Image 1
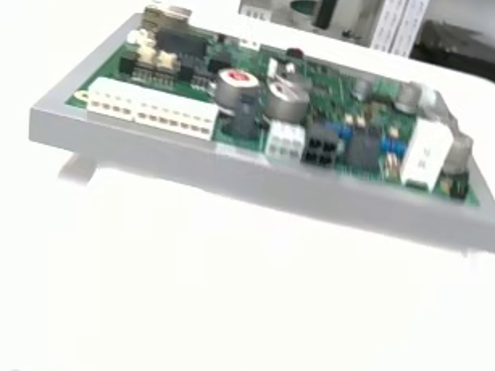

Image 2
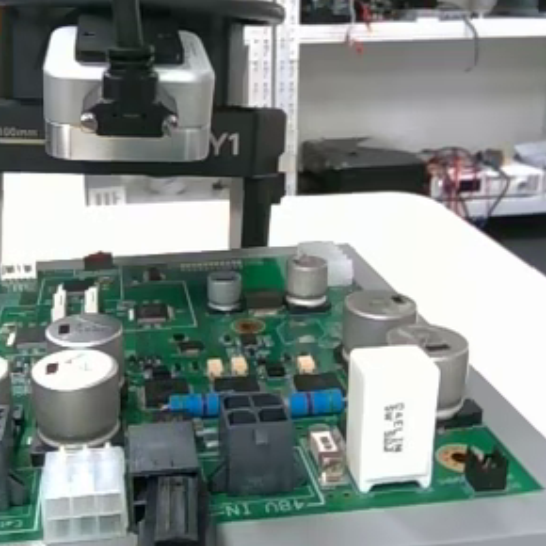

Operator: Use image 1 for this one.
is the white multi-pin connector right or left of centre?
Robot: left
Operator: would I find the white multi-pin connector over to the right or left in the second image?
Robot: left
